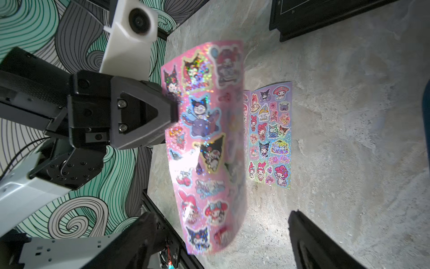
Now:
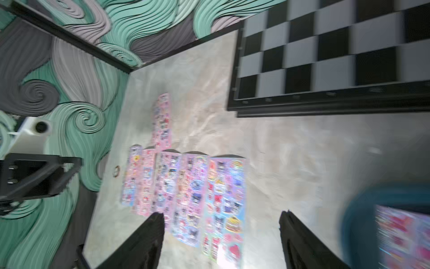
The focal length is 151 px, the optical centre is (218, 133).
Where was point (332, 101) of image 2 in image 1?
out of view
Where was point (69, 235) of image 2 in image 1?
[136, 181]
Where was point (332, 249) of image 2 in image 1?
[403, 149]
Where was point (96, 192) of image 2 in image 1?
[151, 148]
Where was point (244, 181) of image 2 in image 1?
[290, 105]
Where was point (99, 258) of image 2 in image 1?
[159, 195]
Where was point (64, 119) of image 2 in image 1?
hidden
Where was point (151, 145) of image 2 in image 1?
hidden
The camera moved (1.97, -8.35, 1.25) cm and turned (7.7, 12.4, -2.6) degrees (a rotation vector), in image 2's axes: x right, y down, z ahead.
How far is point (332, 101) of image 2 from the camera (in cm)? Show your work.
Same point in image 1: out of view, so can't triangulate
Depth ~ 19.2 cm
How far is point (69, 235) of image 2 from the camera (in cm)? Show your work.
Same point in image 1: (136, 181)
Lens distortion: small, but non-square pixels can throw off triangulation
Depth ~ 59.6 cm
